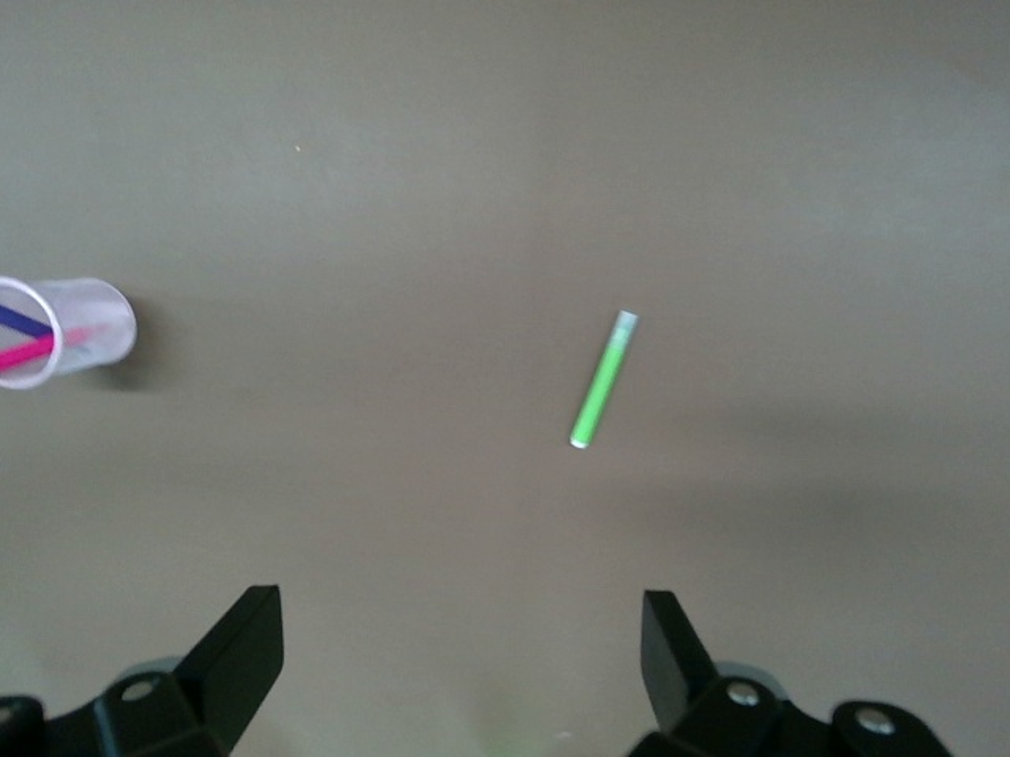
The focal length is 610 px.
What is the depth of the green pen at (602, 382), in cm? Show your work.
Actual span ≈ 13.4 cm
Edges: (577, 447), (630, 312)
Apparent span = √((630 - 577)² + (447 - 312)²) = 145 px
Depth = focal length × actual span / apparent span = 610 × 13.4 / 145 = 56.4 cm
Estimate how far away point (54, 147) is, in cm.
56.0
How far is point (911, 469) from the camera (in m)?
0.56
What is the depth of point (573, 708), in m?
0.64
